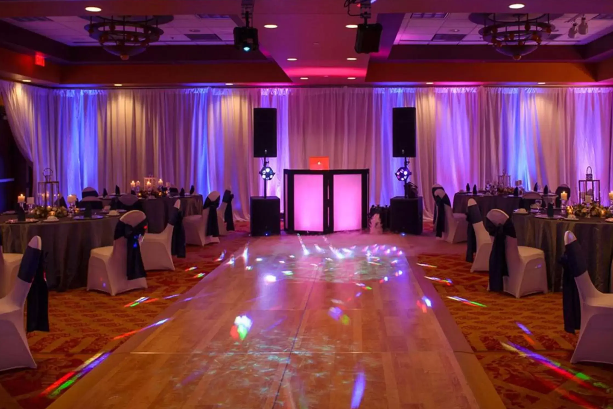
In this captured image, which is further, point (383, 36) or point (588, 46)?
point (588, 46)

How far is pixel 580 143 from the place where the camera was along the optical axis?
13.3m

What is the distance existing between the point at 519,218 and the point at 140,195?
606 centimetres

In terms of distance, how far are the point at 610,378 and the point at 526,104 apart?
396 inches

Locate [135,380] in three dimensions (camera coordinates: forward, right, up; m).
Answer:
(4.25, -1.15, -1.18)

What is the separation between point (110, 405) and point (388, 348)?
2.12m

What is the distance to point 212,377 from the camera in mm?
4280

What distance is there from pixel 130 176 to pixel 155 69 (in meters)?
2.47

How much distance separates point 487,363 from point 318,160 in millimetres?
8105

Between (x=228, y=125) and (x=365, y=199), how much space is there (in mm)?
3800

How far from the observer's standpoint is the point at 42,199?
294 inches

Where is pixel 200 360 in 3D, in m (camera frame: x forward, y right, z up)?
(4.63, -0.78, -1.15)

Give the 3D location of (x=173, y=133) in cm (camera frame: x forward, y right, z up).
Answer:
(1362, -288, 155)

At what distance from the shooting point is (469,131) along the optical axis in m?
13.3

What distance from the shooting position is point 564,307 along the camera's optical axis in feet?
15.4

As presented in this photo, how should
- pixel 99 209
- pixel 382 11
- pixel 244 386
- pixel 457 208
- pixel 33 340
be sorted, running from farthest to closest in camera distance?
1. pixel 457 208
2. pixel 99 209
3. pixel 382 11
4. pixel 33 340
5. pixel 244 386

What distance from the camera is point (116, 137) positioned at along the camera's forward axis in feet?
44.6

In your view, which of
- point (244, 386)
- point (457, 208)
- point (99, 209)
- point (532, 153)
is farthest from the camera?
point (532, 153)

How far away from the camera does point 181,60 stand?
1230cm

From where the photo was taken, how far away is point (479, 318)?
224 inches

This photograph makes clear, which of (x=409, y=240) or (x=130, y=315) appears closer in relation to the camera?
(x=130, y=315)

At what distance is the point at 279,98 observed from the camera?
44.8 feet
